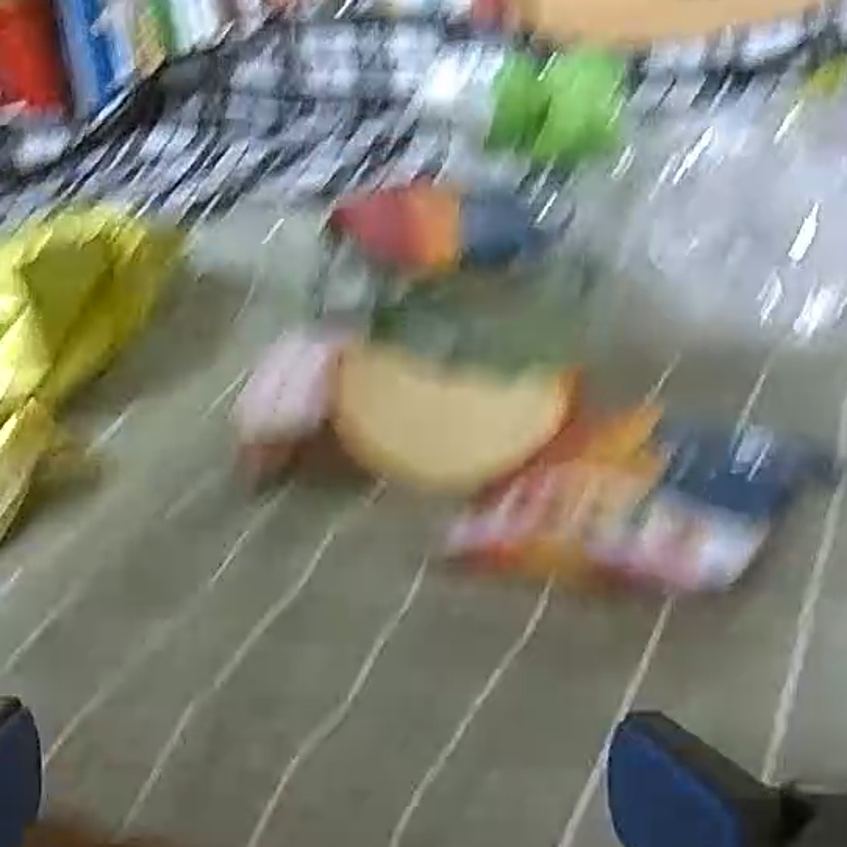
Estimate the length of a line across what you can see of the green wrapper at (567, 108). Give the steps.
True size ~ 4.5 cm
Edge pixels: (489, 104), (622, 112)
Size in pixels = sqrt((622 - 489)**2 + (112 - 104)**2) = 133 px
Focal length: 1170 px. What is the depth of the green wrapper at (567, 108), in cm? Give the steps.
Distance = focal length * true size / size in pixels = 1170 * 4.5 / 133 = 39.6 cm
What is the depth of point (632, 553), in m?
0.251
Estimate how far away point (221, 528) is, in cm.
31.2
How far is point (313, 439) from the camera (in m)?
0.326
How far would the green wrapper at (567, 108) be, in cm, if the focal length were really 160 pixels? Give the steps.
Distance = focal length * true size / size in pixels = 160 * 4.5 / 133 = 5.4 cm
